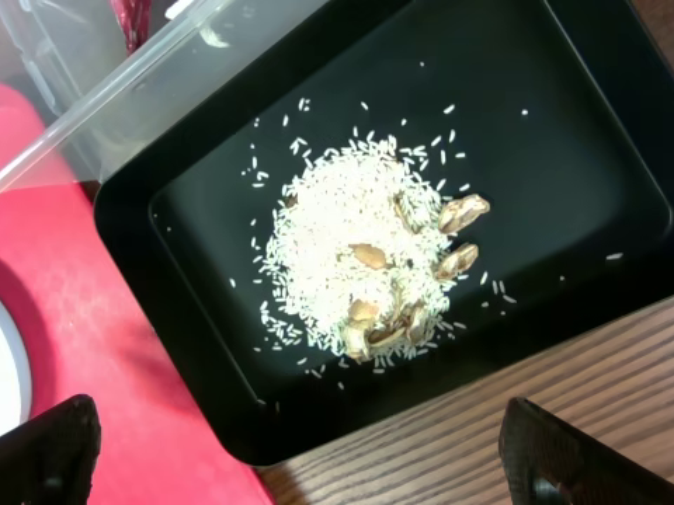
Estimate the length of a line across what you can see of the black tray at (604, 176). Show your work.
Real size ≈ 27.0 cm
Edges: (141, 303), (672, 74)
Size in pixels = √((672 - 141)² + (303 - 74)²) = 578 px
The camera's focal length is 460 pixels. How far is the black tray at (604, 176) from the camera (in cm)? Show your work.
Distance = focal length × real size / size in pixels = 460 × 27.0 / 578 = 21.5 cm
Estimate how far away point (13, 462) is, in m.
0.067
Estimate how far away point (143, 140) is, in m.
0.261
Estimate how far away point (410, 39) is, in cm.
23.3
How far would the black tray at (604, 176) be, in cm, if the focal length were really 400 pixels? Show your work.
Distance = focal length × real size / size in pixels = 400 × 27.0 / 578 = 18.7 cm
